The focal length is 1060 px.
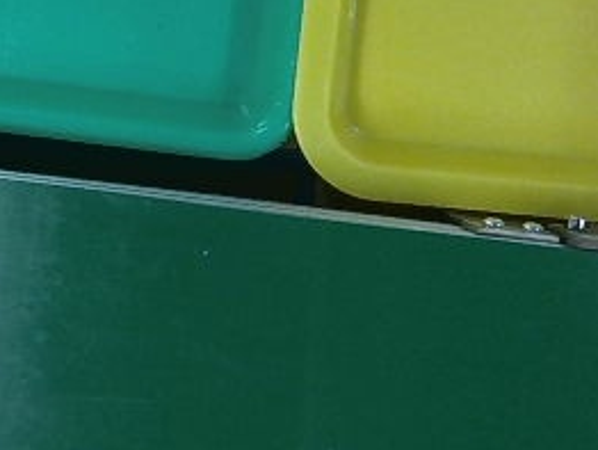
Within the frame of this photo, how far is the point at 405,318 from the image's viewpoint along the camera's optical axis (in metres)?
0.395

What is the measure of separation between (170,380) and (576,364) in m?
0.151

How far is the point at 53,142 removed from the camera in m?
0.434

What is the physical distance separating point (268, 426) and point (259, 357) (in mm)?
26

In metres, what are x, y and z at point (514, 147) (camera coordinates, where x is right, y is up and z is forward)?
(0.091, 0.033, 0.457)

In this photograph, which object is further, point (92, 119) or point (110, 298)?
point (92, 119)

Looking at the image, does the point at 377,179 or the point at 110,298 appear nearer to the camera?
the point at 110,298

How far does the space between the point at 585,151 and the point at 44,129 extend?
0.744ft

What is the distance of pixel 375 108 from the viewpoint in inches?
17.68

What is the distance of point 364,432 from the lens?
1.314 feet

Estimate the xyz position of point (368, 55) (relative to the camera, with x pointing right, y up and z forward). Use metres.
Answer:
(0.029, 0.071, 0.445)

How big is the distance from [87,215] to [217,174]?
0.083 meters

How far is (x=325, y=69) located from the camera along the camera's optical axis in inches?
16.38

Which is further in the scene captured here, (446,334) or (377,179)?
(377,179)

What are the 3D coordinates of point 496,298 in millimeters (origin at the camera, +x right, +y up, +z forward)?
(72, -27, 397)

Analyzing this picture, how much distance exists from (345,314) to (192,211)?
68 millimetres

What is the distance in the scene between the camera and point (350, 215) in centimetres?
39.7

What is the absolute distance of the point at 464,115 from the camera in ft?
1.487

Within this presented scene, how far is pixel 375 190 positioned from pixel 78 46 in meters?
0.135

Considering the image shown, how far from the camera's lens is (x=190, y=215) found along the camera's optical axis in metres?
0.381

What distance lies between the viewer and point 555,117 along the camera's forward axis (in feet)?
1.500
